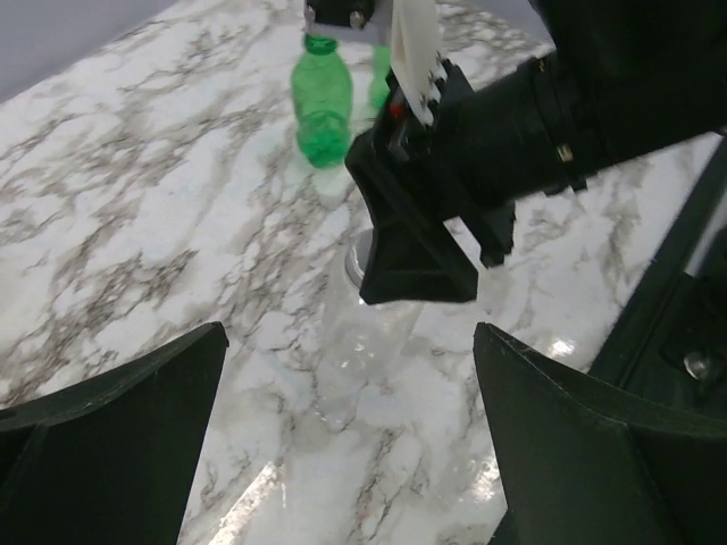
[request] What's the depth of the point at (21, 245) in this frame, in cm? Leave out the unit.
[reply] 44
[request] Looking at this photo, is the point at (571, 218) or the point at (450, 98) farther from where the picture was taken?
[reply] point at (571, 218)
[request] I want to know how far the point at (42, 33) is from the camera. I need it in cm. Leave out the unit.
[reply] 53
[request] So how far away from us is the point at (559, 69) in this picture, in cm? Leave out the unit.
[reply] 17
[request] How far from the camera would you say the point at (58, 454) is, in cm? Leave out the unit.
[reply] 7
[request] From the camera, how far is the point at (103, 47), in cm? Leave out the unit.
[reply] 58
[request] Using depth, how far is the point at (58, 454) from the point at (450, 98), in cm? Leave out the unit.
[reply] 19
[request] Please determine how far apart the point at (559, 69) and the point at (21, 245) are. I need it in cm. Leave out the unit.
[reply] 51
